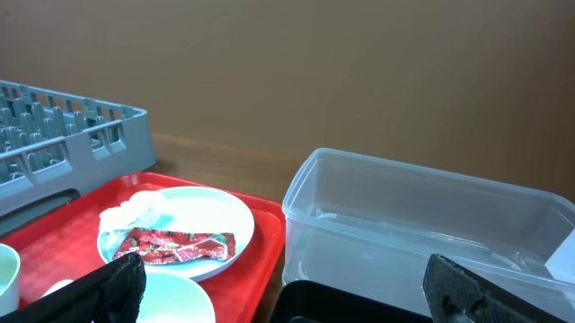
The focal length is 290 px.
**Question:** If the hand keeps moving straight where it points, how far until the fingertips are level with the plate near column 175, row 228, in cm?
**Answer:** 23.8 cm

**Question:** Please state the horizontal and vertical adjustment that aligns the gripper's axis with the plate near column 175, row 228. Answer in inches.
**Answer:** left: 5.7 in / down: 6.6 in

